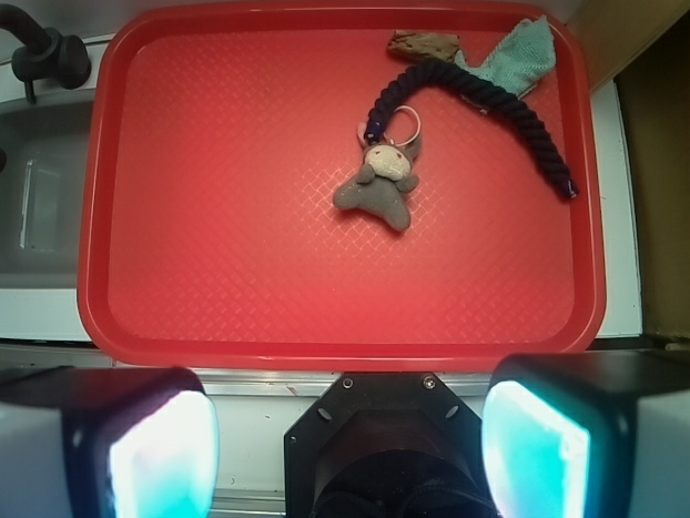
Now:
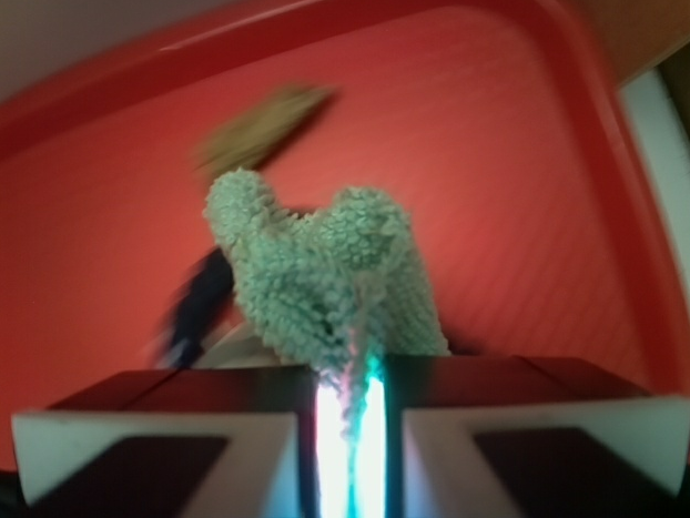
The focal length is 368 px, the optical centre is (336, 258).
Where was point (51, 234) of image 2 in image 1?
[281, 75]
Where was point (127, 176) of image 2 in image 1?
[332, 60]
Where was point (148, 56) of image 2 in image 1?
[365, 5]
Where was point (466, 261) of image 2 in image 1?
[491, 150]
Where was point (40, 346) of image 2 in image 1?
[255, 129]
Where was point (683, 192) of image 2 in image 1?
[616, 155]
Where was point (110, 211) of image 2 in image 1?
[318, 73]
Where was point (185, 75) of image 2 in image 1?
[377, 22]
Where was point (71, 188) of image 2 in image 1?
[300, 56]
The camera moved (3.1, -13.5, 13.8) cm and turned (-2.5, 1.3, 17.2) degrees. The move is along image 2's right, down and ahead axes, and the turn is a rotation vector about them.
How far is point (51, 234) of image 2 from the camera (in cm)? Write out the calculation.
Match in image 1: (281, 75)
Lens distortion: too large to triangulate
Depth ≈ 15.9 cm
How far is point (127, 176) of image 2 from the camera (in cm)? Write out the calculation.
Match in image 1: (332, 60)
Lens distortion: small
Corrected for the turn = (332, 60) rotated by (2.5, -1.3, -17.2) degrees = (261, 50)
Disparity in x = 261 − 127 = 134 px
Pixels from centre = 261 − 336 = -75 px
Depth = (focal length × move right − pixels from centre × move ahead) ÷ disparity = (368 × 3.1 − (-75) × 13.8) ÷ 134 = (1140.8 − (-1035)) ÷ 134 = 2175.8 ÷ 134 = 16.2 cm
